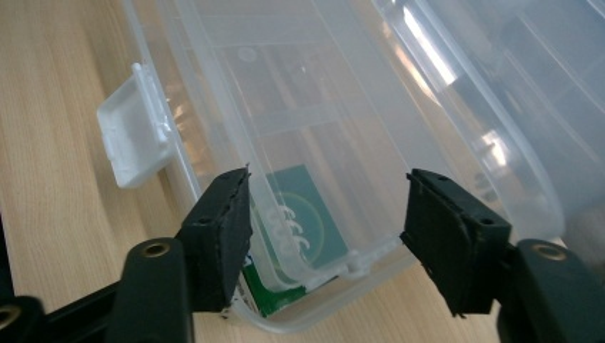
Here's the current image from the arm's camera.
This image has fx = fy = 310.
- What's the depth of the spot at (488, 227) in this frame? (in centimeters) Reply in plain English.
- The distance from the camera to the spot at (488, 227) comes out to 7 cm.
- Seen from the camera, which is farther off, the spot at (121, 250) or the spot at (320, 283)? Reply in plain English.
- As for the spot at (121, 250) and the spot at (320, 283), the farther away is the spot at (121, 250).
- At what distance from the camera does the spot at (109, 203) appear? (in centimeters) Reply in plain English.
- The distance from the camera to the spot at (109, 203) comes out to 25 cm.
